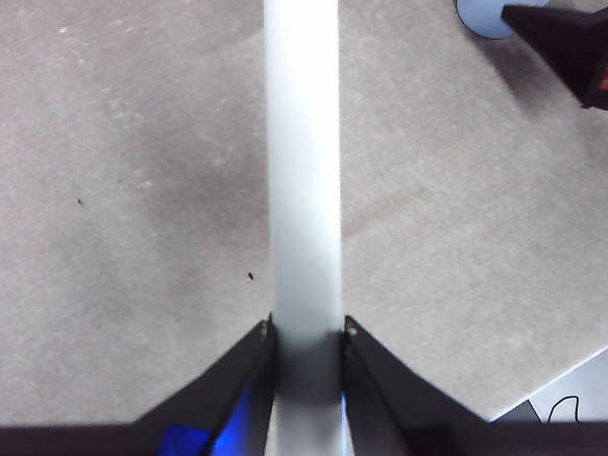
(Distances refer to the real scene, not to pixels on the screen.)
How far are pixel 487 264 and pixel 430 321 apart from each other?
5.9cm

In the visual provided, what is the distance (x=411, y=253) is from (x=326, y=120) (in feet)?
0.753

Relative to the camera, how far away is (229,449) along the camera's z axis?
8.5 cm

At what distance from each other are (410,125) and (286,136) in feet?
0.865

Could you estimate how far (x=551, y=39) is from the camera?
0.327 meters

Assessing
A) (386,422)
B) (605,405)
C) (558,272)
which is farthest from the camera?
(605,405)

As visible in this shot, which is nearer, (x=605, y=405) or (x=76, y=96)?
(x=76, y=96)

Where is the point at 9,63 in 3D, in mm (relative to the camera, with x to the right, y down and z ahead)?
(-212, -119, 347)

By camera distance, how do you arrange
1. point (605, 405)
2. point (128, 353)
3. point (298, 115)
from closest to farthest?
point (298, 115) < point (128, 353) < point (605, 405)

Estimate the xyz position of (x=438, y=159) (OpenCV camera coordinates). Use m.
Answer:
(0.100, -0.051, 0.351)

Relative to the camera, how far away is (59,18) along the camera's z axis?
36.1 centimetres

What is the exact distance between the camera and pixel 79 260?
1.013ft

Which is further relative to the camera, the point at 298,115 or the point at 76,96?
the point at 76,96

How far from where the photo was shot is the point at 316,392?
0.116m

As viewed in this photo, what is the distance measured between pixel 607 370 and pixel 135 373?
1151 mm

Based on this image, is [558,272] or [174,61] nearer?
[558,272]

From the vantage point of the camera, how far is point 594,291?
332mm

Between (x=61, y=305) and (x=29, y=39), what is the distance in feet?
0.660

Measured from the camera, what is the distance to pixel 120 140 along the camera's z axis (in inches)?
13.19

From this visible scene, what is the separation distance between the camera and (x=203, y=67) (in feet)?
1.175

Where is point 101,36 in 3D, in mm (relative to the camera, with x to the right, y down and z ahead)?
(-151, -143, 359)

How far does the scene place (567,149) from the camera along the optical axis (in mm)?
363

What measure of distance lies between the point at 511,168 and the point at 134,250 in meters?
0.276
